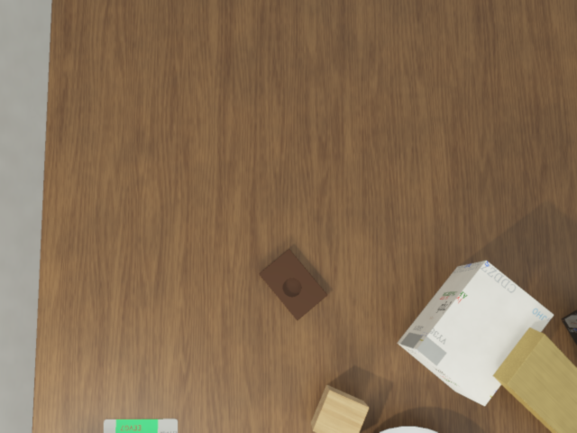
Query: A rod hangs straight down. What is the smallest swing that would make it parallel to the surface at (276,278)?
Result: 90 deg
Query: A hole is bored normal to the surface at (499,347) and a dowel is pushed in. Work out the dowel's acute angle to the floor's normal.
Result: 0 deg
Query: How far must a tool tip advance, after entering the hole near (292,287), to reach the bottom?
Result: 8 mm
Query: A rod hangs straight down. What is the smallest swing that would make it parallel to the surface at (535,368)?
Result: 64 deg
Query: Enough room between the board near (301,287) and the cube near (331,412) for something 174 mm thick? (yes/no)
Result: no
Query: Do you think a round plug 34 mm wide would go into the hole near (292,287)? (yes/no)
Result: no
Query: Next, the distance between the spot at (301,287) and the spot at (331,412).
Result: 146 mm
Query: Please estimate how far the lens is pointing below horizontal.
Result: 82 deg
